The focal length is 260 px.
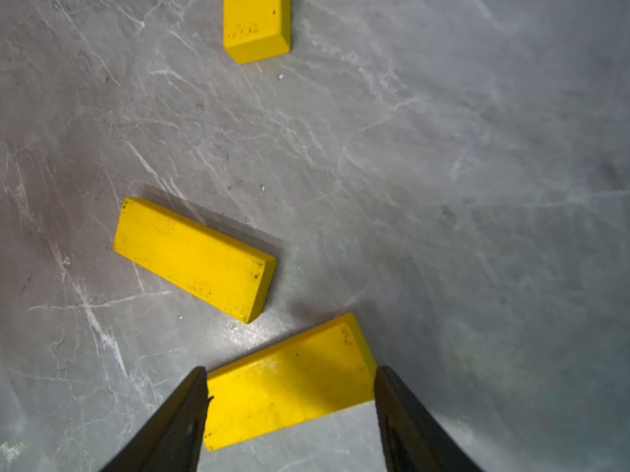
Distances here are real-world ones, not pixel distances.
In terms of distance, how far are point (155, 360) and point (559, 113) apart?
0.220 meters

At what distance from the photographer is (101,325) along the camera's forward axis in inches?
6.36

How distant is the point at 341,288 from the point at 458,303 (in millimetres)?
47

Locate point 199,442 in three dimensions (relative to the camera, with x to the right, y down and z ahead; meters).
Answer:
(-0.038, 0.063, 0.085)

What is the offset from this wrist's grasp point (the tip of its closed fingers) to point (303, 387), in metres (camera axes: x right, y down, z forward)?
(0.003, 0.012, 0.019)

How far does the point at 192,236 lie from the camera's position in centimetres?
12.5

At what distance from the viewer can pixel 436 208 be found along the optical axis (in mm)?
114

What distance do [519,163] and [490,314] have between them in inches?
2.18

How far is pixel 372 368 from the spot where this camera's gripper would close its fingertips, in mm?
37

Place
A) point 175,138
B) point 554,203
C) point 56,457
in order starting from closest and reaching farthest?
1. point 554,203
2. point 175,138
3. point 56,457

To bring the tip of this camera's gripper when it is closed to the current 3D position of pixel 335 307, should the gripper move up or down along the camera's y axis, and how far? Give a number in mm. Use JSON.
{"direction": "up", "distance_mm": 18}

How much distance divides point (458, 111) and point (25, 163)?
0.924 feet

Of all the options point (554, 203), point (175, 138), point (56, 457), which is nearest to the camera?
point (554, 203)

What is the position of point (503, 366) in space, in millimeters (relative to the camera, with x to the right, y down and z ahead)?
(72, 47, 111)

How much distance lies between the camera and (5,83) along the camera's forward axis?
0.181 meters

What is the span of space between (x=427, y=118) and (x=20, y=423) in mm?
333

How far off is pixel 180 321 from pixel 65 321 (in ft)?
0.326

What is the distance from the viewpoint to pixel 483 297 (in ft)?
0.365

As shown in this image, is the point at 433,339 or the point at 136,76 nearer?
the point at 433,339

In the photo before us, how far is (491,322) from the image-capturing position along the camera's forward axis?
0.364 ft

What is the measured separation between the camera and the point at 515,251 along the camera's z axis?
0.109 m

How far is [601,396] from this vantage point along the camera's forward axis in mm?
104

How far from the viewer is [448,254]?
114 mm

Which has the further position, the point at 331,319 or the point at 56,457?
the point at 56,457

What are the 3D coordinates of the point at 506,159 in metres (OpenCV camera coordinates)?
(0.073, -0.028, 0.108)

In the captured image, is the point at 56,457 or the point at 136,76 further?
the point at 56,457

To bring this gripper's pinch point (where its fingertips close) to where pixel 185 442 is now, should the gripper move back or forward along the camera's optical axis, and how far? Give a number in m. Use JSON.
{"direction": "back", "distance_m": 0.018}
